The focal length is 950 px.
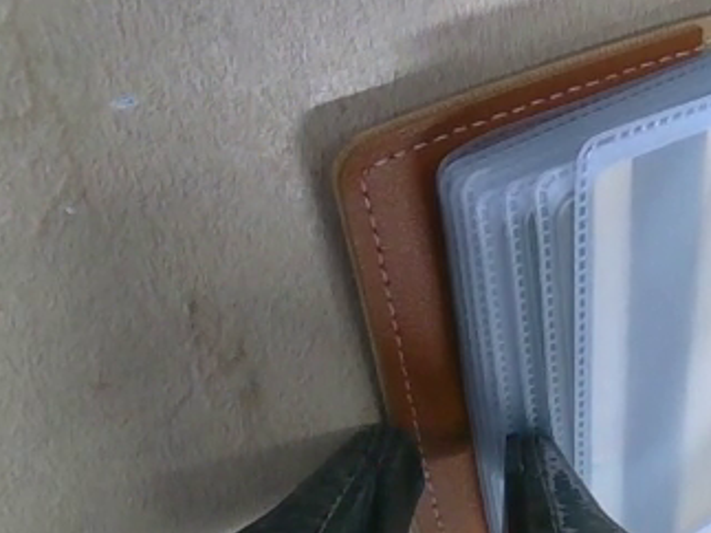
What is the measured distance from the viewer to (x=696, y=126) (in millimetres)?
121

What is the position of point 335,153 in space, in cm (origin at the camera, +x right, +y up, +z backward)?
(-0.2, 1.5, -12.7)

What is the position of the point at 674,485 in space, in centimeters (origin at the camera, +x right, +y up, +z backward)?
(5.5, -3.8, -15.6)

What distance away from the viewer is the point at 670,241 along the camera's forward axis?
129 mm

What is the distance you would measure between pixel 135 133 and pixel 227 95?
0.46 inches

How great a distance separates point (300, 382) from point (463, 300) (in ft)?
0.09

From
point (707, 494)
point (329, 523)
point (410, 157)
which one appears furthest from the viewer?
point (707, 494)

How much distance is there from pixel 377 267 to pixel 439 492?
0.04m

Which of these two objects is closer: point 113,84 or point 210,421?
point 113,84

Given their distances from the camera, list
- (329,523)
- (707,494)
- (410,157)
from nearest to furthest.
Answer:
1. (329,523)
2. (410,157)
3. (707,494)

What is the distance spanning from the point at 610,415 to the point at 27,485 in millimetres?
83

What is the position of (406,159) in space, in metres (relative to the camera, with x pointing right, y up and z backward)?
(0.007, 0.014, -0.125)

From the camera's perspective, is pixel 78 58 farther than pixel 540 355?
No

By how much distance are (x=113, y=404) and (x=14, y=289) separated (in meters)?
0.02

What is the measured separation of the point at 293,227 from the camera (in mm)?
129

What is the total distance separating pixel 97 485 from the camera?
13.4 centimetres

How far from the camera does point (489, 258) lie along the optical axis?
0.12 m

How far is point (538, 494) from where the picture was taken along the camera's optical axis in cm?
10.9

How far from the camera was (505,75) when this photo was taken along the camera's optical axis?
0.13m

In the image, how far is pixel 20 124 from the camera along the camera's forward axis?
0.363ft

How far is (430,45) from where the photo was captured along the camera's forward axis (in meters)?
0.13

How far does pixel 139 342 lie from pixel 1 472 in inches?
0.94
